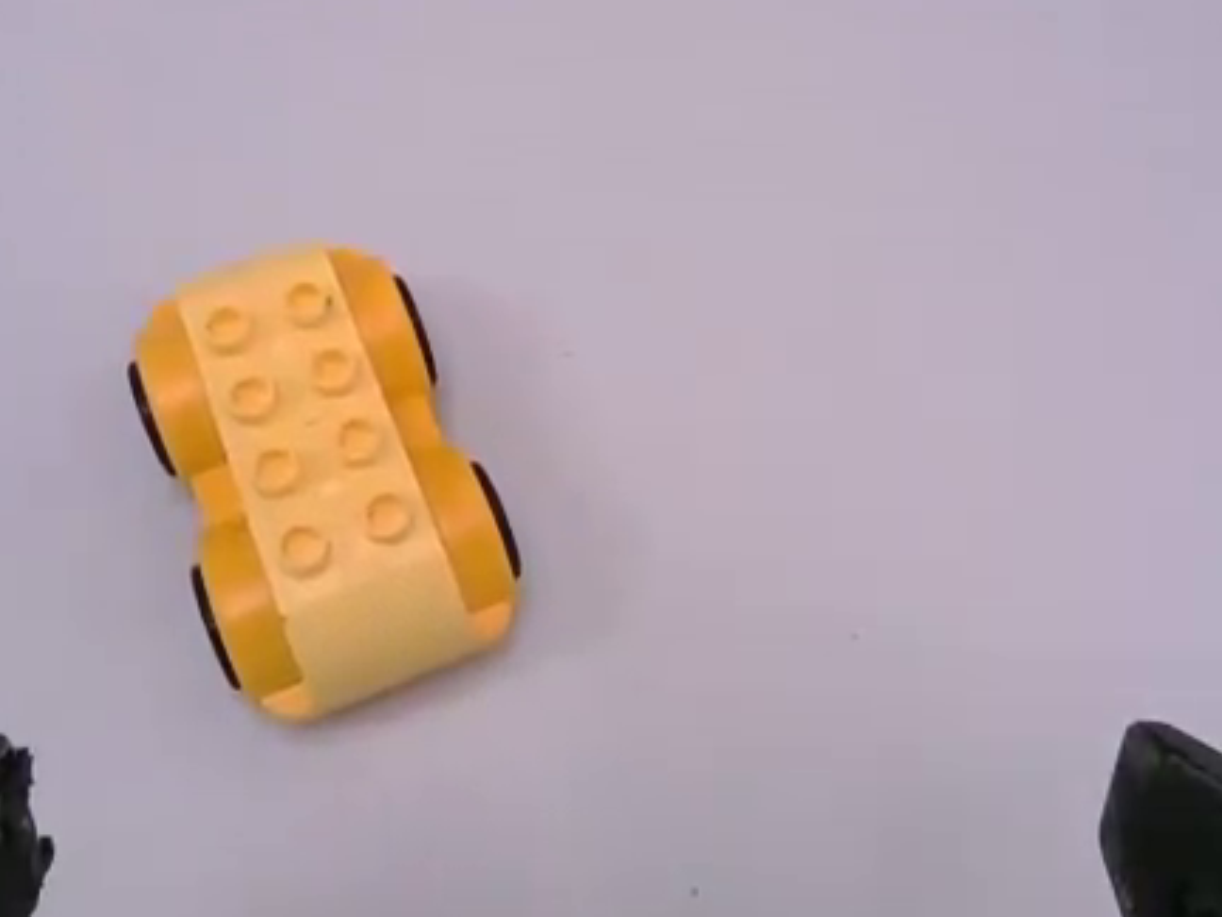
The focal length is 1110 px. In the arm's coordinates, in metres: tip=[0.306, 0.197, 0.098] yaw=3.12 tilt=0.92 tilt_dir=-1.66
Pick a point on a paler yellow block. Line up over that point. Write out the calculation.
Paler yellow block: at (355, 564)
Where the gripper would land: (514, 876)
Gap right in the image ≈ -0.031 m
Gap up in the image ≈ 0.050 m
Image right, in the arm's axes = (cos(yaw), sin(yaw)) = (cos(3.12), sin(3.12)) = (-1.000, 0.022)
Image up, in the arm's axes = (-sin(yaw), cos(yaw)) = (-0.022, -1.000)
Move = gap right * image right + gap up * image up = -0.031 * (-1.000, 0.022) + 0.050 * (-0.022, -1.000) = (0.030, -0.051) m
New position = tip + move = (0.306, 0.197) + (0.030, -0.051) = (0.336, 0.146) m
Distance to move = sqrt(0.030^2 + (-0.051)^2) = 0.059 m
Lined up already (within 0.02 m)? 0.059 >= 0.02, so no
